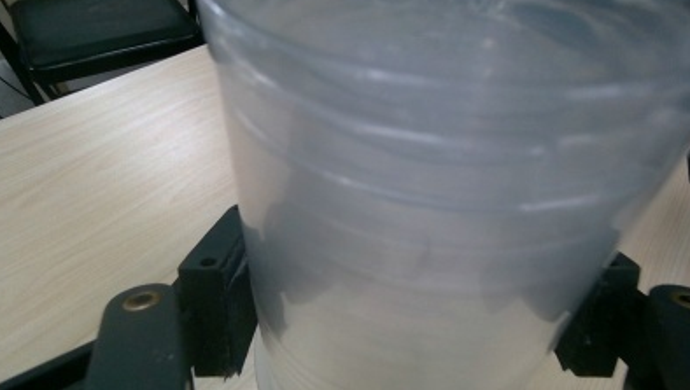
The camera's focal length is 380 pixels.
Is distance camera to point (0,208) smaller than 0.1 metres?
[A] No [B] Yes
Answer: A
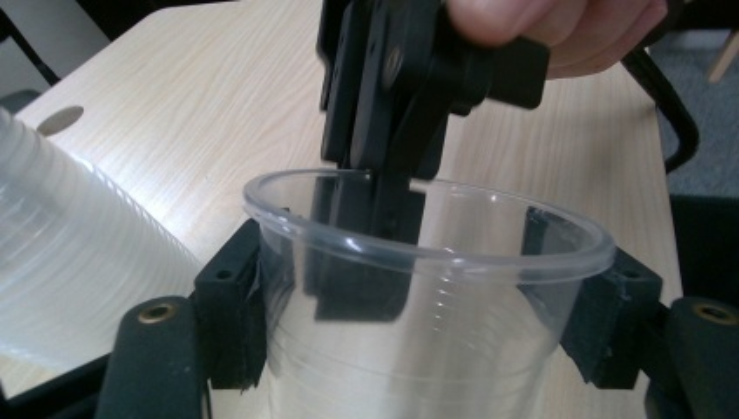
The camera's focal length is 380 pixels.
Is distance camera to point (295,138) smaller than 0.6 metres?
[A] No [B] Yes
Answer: B
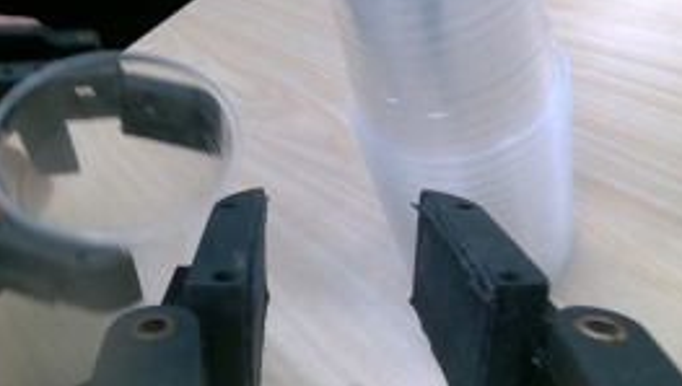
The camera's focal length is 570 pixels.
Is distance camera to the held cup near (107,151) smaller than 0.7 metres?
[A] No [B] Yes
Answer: B
